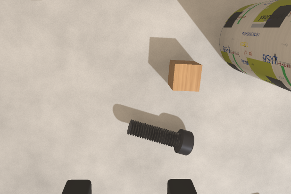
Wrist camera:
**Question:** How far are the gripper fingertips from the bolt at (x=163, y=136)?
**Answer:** Looks like 4.4 inches.

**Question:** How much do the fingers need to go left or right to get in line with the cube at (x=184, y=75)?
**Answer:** 2.0 inches to the right, approximately.

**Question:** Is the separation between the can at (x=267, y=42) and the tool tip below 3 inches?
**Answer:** no

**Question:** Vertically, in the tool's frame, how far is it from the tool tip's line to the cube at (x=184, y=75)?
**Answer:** Jog 1.6 inches up.

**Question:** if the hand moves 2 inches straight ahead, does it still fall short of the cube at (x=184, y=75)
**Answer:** yes

